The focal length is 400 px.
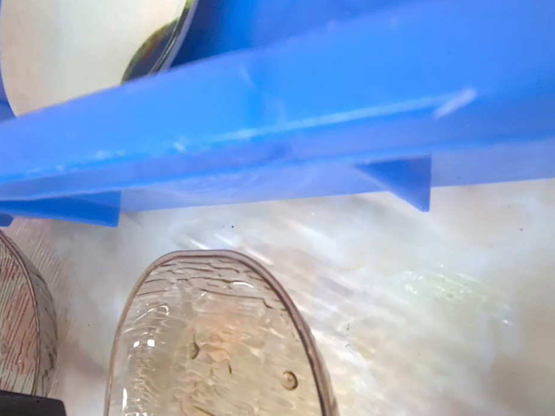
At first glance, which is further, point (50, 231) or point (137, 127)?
point (50, 231)

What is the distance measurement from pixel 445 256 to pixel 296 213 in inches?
2.41

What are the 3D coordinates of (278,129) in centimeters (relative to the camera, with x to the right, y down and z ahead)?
(0.1, -0.9, 5.1)

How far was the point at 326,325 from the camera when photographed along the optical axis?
0.147m

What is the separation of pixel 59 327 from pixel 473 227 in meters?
0.232

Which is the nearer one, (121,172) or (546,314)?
(121,172)

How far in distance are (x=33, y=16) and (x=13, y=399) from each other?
0.641ft

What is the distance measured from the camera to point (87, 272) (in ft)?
0.776

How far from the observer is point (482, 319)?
117mm

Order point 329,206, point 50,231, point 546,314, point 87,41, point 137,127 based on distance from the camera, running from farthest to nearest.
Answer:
point 50,231 → point 87,41 → point 329,206 → point 546,314 → point 137,127

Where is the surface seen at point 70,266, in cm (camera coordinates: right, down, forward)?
(-11.7, 3.3, 24.7)

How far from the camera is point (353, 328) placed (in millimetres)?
141

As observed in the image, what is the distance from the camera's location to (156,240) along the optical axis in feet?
0.683

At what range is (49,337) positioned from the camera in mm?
249

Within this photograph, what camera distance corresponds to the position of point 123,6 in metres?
0.226

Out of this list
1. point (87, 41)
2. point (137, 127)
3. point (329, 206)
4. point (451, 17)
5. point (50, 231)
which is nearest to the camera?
point (451, 17)

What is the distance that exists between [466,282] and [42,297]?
0.244 m

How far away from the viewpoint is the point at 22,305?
270 millimetres

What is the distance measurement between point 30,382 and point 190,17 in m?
0.218

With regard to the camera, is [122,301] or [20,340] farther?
[20,340]

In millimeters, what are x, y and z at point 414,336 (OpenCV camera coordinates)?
(47, 41, 128)

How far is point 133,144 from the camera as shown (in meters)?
0.065

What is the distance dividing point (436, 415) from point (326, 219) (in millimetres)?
75
